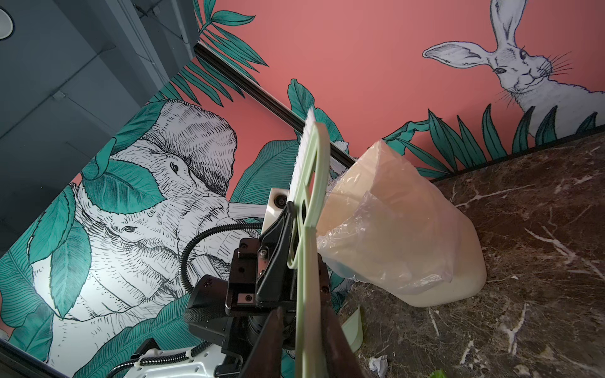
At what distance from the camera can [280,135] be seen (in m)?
0.844

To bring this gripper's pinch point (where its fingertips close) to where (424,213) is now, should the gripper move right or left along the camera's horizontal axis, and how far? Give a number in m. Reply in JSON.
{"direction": "right", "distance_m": 0.200}

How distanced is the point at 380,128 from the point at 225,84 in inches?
23.70

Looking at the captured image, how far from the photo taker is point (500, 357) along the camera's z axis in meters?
0.298

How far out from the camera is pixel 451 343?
1.193ft

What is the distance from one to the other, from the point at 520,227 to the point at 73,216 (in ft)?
3.641

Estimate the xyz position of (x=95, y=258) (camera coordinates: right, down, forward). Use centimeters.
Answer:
(-62.0, 17.5, 64.0)

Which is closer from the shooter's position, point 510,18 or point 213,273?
point 510,18

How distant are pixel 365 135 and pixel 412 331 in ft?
1.769

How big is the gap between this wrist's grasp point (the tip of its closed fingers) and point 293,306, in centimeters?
10.5

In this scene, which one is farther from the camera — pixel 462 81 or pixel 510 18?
pixel 462 81

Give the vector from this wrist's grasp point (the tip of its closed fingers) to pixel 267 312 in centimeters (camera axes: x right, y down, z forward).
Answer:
(-3.0, 5.1, 10.3)

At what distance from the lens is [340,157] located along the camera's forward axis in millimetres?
869

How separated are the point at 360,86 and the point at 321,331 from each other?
24.72 inches

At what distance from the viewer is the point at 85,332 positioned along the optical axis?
0.612 metres

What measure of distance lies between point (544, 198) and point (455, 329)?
26.0 centimetres

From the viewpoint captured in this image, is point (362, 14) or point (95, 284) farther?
point (95, 284)

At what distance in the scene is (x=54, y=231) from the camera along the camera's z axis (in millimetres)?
628

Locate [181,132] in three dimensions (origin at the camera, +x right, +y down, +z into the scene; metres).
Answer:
(-0.422, -0.212, 0.753)

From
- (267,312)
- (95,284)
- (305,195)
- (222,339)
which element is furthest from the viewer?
(95,284)

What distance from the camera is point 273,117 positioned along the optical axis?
0.850 meters

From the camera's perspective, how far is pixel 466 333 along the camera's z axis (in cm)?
35.3

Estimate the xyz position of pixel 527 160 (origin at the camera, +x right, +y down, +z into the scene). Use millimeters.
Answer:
(460, -69, 429)

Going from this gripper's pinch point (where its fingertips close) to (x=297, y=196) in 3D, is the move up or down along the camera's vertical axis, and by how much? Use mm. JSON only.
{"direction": "up", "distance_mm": 50}

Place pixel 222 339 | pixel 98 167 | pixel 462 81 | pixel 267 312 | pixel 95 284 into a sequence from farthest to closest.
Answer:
pixel 98 167 > pixel 95 284 > pixel 462 81 > pixel 222 339 > pixel 267 312

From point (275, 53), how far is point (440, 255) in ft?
2.220

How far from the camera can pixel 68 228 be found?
637 millimetres
